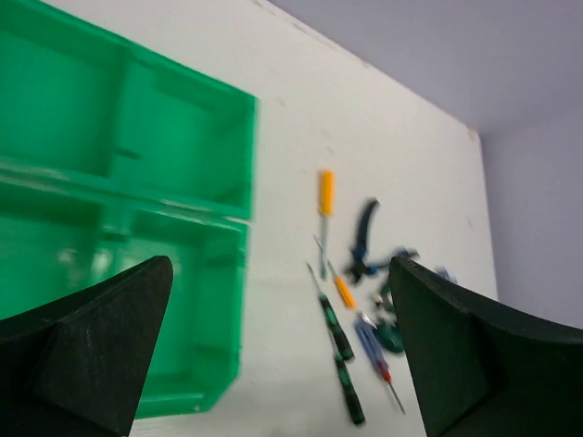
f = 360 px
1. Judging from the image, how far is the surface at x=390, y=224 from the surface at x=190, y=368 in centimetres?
39.8
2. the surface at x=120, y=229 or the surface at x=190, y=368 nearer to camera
surface at x=120, y=229
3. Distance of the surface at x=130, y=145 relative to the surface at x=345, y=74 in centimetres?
43.7
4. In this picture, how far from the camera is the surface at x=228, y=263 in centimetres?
35.3
